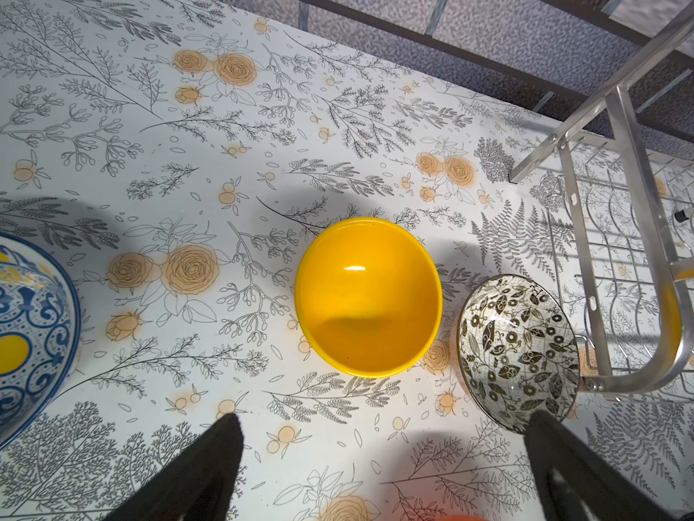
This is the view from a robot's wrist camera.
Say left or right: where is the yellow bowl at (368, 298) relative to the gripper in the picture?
left
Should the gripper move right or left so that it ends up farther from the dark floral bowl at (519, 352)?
left
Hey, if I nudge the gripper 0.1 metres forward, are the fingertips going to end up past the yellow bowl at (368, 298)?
no
